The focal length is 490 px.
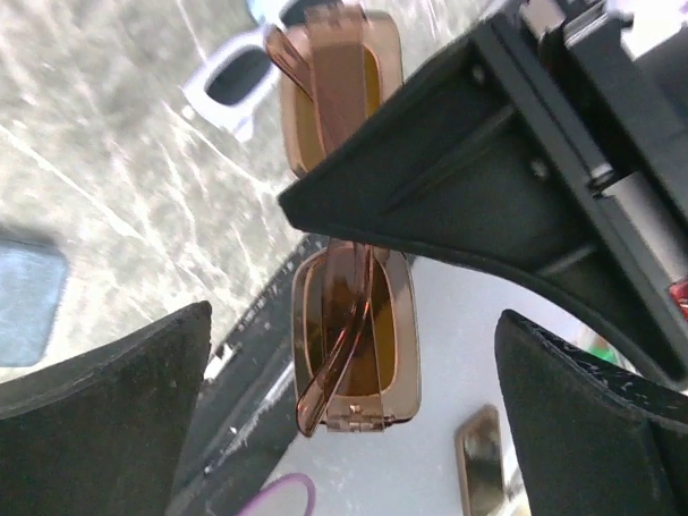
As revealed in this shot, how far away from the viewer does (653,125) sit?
104 millimetres

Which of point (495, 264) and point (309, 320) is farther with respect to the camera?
point (309, 320)

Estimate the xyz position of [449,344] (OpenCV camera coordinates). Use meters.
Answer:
(0.122, 0.099, 0.560)

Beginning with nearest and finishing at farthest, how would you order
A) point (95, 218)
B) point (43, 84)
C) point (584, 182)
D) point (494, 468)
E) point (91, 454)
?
point (91, 454), point (584, 182), point (43, 84), point (95, 218), point (494, 468)

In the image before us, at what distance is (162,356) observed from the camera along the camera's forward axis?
11.7cm

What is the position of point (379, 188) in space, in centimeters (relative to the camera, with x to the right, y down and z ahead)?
(1.0, -2.0, 14.2)

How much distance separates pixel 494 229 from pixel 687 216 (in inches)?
1.70

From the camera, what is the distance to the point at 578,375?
8.9cm

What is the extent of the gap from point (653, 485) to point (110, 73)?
33.6cm

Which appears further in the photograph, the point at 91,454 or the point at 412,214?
the point at 412,214

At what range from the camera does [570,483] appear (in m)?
0.090

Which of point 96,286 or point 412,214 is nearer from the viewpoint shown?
point 412,214

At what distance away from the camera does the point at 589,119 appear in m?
0.117

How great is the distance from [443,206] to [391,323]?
0.051m

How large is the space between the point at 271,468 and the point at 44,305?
0.249m

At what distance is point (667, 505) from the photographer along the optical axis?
61 millimetres

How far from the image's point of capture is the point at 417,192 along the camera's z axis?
5.35 inches

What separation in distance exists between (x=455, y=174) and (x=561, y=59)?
38 mm

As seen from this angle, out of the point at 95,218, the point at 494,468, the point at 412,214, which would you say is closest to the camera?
the point at 412,214

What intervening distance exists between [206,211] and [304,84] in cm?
21.5

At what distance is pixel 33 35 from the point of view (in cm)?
27.9

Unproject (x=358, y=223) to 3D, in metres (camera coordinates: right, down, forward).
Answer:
(0.005, -0.010, 0.145)

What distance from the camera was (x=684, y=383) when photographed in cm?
10.2
